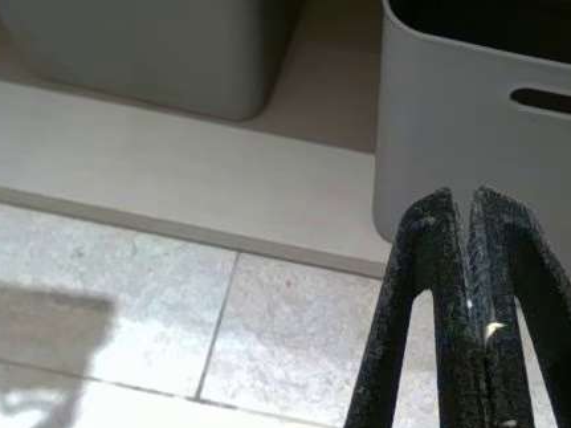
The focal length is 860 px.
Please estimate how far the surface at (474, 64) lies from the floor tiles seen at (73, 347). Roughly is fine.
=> 45 cm
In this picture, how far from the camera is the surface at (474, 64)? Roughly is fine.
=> 50 cm
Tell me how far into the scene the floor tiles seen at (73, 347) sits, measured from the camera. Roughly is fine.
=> 77 cm
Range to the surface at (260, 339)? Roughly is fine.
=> 76 cm
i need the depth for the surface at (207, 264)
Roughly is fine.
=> 79 cm
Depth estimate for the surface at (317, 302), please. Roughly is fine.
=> 77 cm
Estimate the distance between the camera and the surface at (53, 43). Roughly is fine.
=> 77 cm
